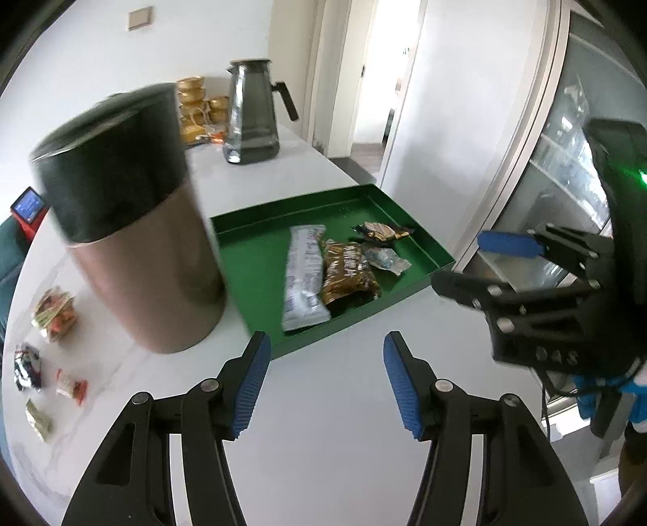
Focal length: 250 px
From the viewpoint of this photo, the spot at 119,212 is 10.8 cm away.
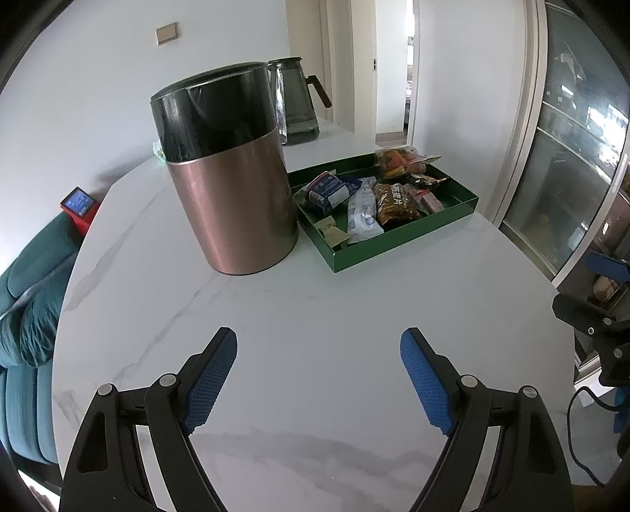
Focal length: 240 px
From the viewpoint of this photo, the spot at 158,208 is 43.6 cm away.
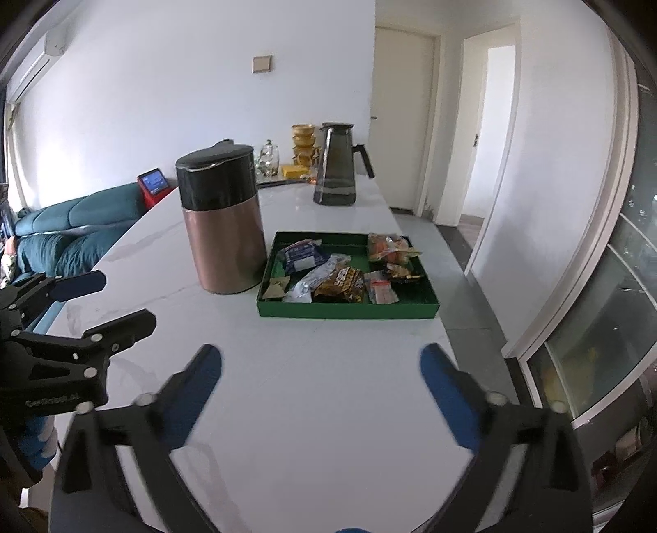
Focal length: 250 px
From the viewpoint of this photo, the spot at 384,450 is 23.4 cm away.
